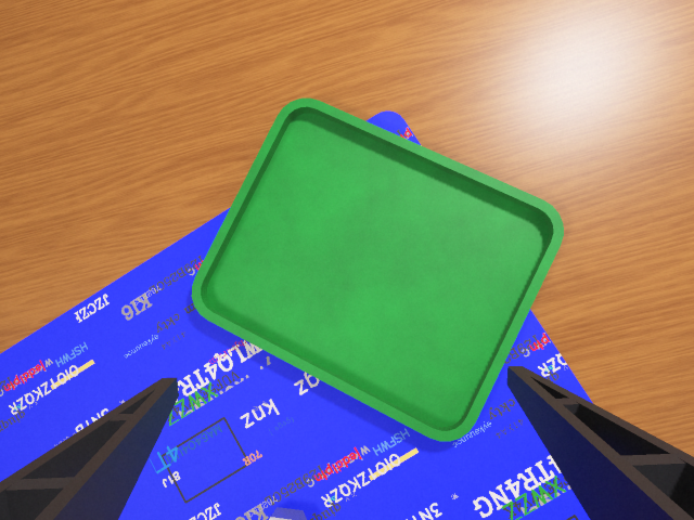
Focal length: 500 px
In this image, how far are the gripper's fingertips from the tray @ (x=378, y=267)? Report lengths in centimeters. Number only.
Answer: 27.3
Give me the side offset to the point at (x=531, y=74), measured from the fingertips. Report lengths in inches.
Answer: 6.7 right
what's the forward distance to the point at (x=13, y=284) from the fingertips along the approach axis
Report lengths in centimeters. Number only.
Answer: 31.6
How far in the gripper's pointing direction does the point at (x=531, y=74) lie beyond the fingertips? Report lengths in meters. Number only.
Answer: 0.306
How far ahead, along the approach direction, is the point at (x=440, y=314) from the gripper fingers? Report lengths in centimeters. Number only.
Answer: 25.0
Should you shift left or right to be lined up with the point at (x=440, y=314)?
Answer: right
